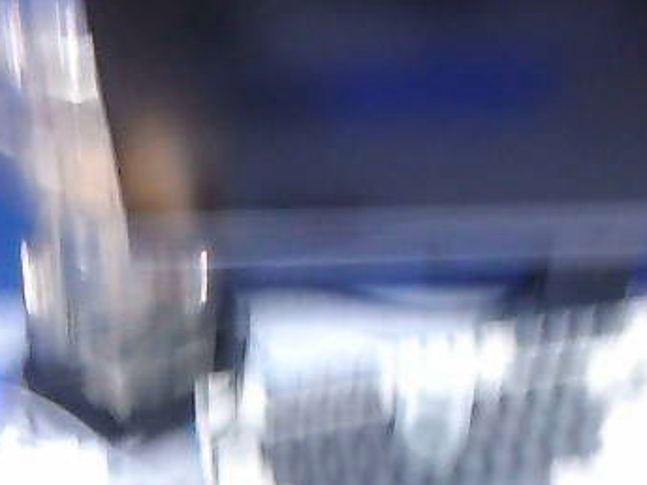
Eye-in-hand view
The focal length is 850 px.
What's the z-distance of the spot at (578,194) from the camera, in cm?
From the lens, the spot at (578,194) is about 42.9cm away.

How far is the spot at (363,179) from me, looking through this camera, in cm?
In camera coordinates, the spot at (363,179) has a depth of 41.9cm.

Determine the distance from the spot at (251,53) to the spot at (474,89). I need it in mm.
Between the spot at (251,53) and the spot at (474,89), the distance is 102mm.

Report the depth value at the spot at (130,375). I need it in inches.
The range from the camera to the spot at (130,375) is 21.4in.

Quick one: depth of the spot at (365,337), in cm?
The camera sees the spot at (365,337) at a depth of 61.4cm.

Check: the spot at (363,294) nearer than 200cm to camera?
yes

